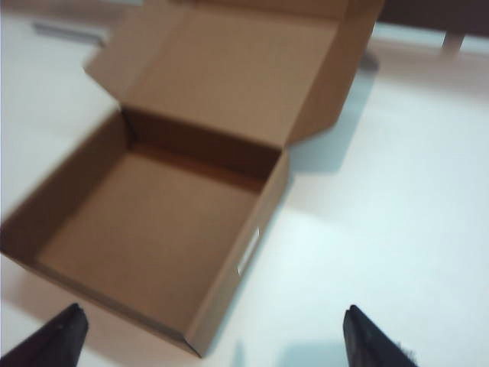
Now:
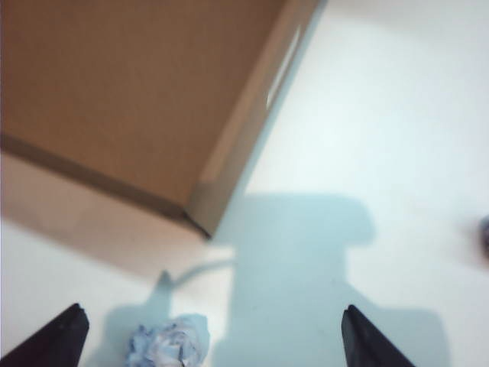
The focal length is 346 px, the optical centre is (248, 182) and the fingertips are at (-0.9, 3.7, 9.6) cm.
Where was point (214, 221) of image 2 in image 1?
[204, 345]
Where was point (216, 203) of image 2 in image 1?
[204, 334]
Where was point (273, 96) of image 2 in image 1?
[244, 266]
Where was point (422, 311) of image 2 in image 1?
out of view
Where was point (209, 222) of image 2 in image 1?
[200, 345]
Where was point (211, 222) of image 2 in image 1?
[202, 345]
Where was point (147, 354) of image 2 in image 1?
out of view
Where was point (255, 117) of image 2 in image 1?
[230, 281]
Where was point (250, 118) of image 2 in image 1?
[225, 284]
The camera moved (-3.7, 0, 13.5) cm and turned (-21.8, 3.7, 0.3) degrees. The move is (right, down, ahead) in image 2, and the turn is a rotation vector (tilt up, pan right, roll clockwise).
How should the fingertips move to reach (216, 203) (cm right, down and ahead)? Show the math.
In image 1: (204, 334)
Lens distortion: small
With the camera's turn undone = (204, 334) rotated by (21.8, -3.7, -0.3) degrees = (186, 195)
Parallax in x = 186 - 216 = -30 px
Pixels from centre = 186 - 248 = -62 px
Depth = (focal length · move right - pixels from centre · move ahead) / parallax = (346 · (-3.7) - (-62) · 13.5) / (-30) = (-1280.2 - (-837)) / (-30) = -443.2 / (-30) = 14.8 cm
Right of the camera = (x - centre x) · depth / focal length = (216 - 248) · 14.8 / 346 = -1.4 cm
Down from the camera = (y - centre y) · depth / focal length = (203 - 182) · 14.8 / 346 = 0.9 cm
Offset = (right, down, depth) - fingertips = (-1.4, 0.9, 14.8) - (-0.9, 3.7, 9.6) = (-0.5, -2.8, 5.2) cm
If I closed now, would that point be between the fingertips? no
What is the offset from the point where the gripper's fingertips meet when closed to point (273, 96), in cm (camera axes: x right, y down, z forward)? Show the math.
In image 1: (244, 266)
Lens distortion: small
With the camera's turn undone = (244, 266) rotated by (21.8, -3.7, -0.3) degrees = (222, 133)
Parallax in x = 222 - 273 = -51 px
Pixels from centre = 222 - 248 = -26 px
Depth = (focal length · move right - pixels from centre · move ahead) / parallax = (346 · (-3.7) - (-26) · 13.5) / (-51) = (-1280.2 - (-351)) / (-51) = -929.2 / (-51) = 18.2 cm
Right of the camera = (x - centre x) · depth / focal length = (273 - 248) · 18.2 / 346 = 1.3 cm
Down from the camera = (y - centre y) · depth / focal length = (96 - 182) · 18.2 / 346 = -4.5 cm
Offset = (right, down, depth) - fingertips = (1.3, -4.5, 18.2) - (-0.9, 3.7, 9.6) = (2.2, -8.2, 8.6) cm
If I closed now, would that point be between the fingertips? no
